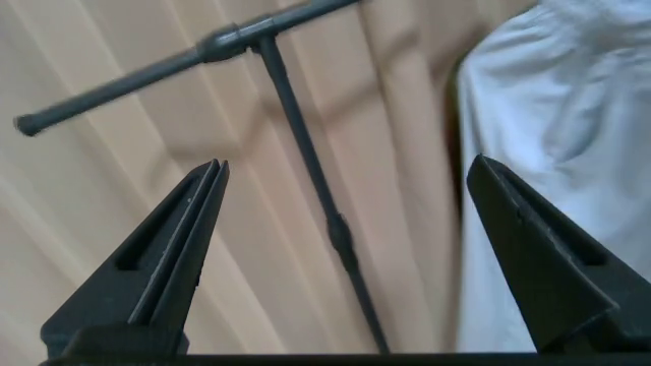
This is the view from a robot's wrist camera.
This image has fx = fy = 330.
pixel (149, 166) observed depth: 57 cm.
pixel (397, 110) camera distance: 58 cm.
measured depth of pixel (175, 127): 55 cm.
